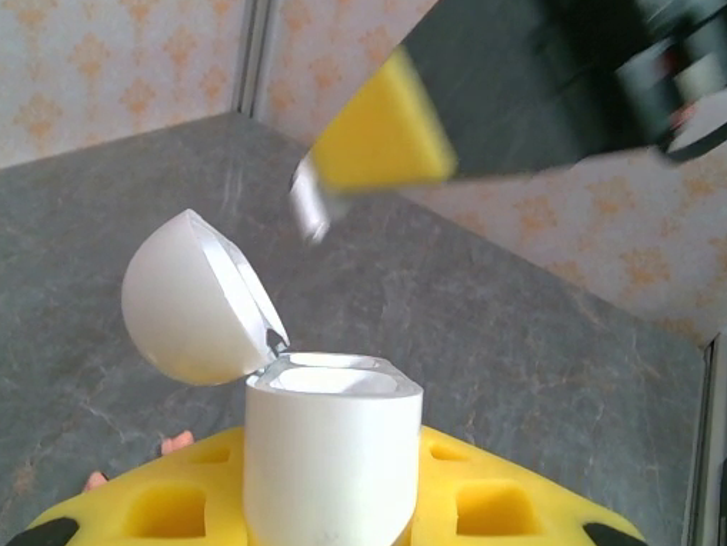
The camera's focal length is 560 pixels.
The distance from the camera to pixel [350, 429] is 5.7 centimetres.
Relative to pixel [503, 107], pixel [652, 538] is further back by 27.7 centimetres.
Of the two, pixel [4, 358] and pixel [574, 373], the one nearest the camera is pixel [4, 358].
